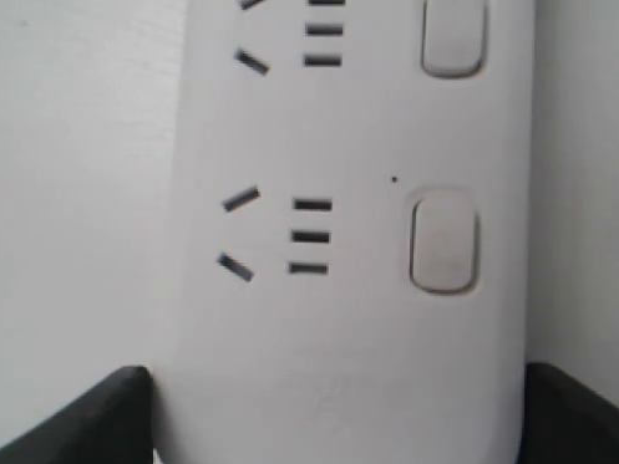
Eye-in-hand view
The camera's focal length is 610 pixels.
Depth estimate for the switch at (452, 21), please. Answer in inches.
Roughly 4.7 inches
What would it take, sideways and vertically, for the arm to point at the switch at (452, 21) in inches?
0.9 inches to the right, 3.0 inches up
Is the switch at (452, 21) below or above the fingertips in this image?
Above
